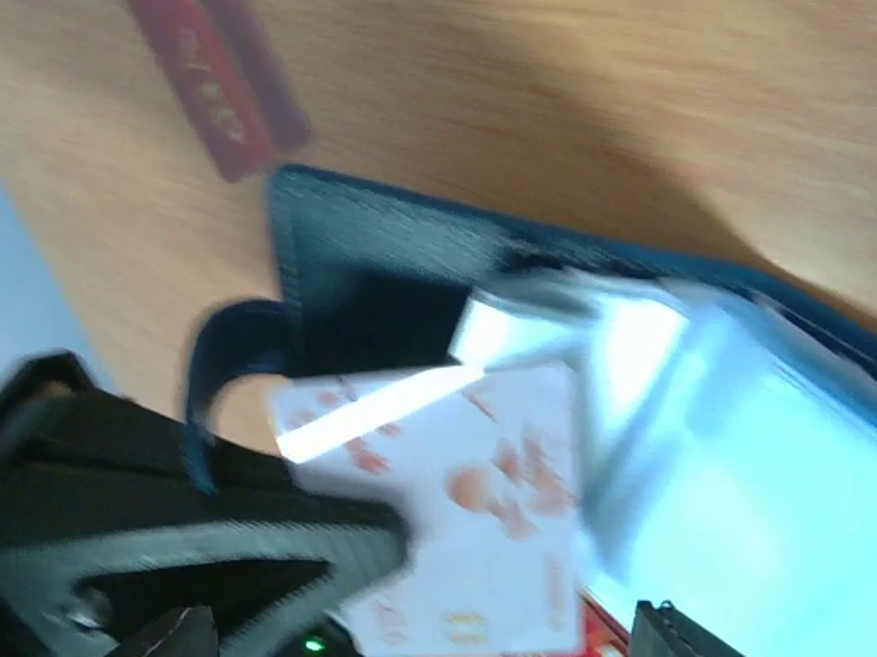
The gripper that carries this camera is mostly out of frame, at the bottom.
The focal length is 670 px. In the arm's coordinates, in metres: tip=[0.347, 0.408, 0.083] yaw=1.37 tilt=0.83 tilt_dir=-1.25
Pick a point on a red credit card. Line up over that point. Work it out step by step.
Red credit card: at (198, 63)
Spot straight below the gripper: (628, 431)
Offset right in the picture ≈ -0.144 m
Offset up in the picture ≈ 0.025 m
Picture right, in the arm's axes = (cos(yaw), sin(yaw)) = (cos(1.37), sin(1.37)) = (0.199, 0.980)
Picture up, in the arm's axes = (-sin(yaw), cos(yaw)) = (-0.980, 0.199)
Move = offset right · picture right + offset up · picture up = -0.144 · (0.199, 0.980) + 0.025 · (-0.980, 0.199) = (-0.053, -0.136) m
Goal = tip + move = (0.347, 0.408) + (-0.053, -0.136) = (0.294, 0.272) m
Distance to move = √((-0.053)² + (-0.136)²) = 0.146 m
Lined up before the move (within 0.02 m)? 0.146 ≥ 0.02, so no
